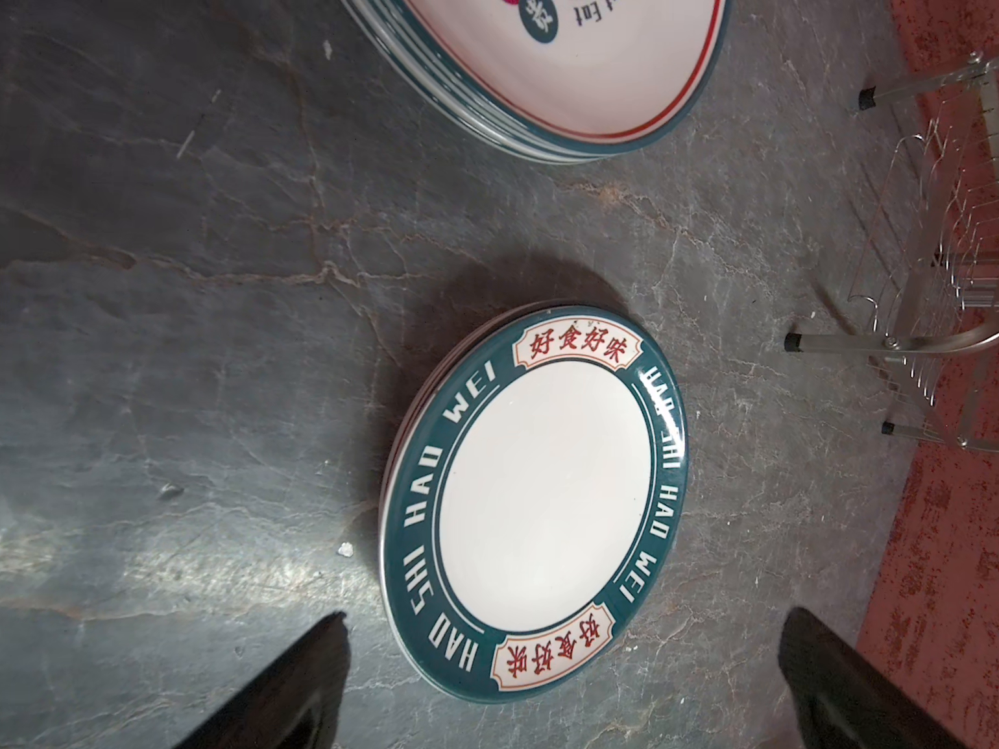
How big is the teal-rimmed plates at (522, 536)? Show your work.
True size ≈ 17.7 cm
Edge pixels: (488, 703), (571, 304)
Size in the image = sqrt((571 - 488)^2 + (703 - 304)^2) = 408 px
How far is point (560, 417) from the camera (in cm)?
23.8
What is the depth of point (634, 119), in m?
0.19
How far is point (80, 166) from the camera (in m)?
0.13
